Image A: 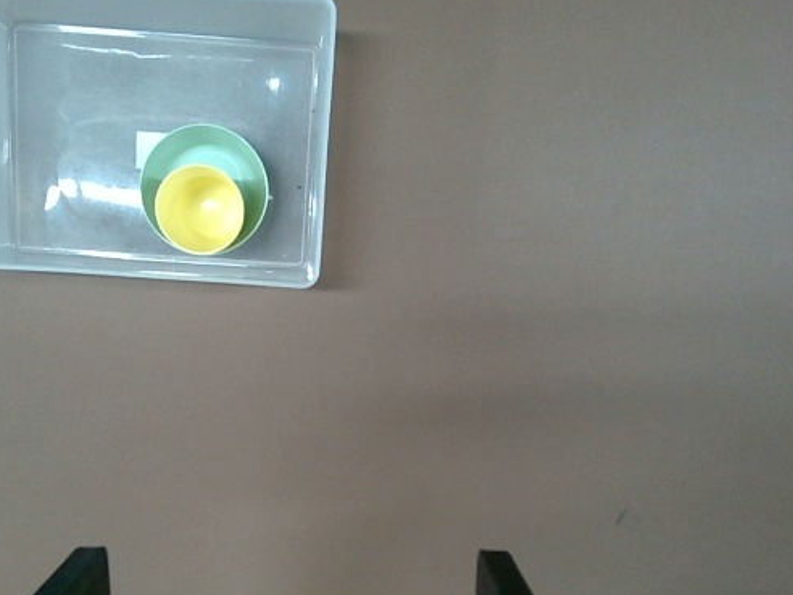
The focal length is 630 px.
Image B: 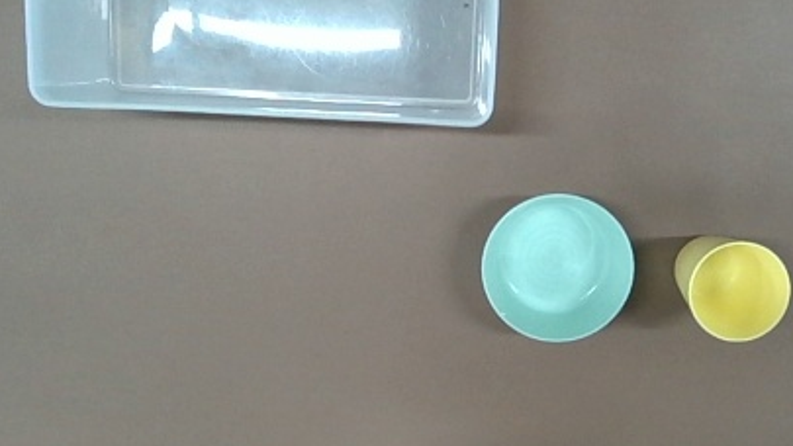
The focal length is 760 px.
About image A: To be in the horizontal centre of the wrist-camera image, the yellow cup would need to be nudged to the right.
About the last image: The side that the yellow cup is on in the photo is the right.
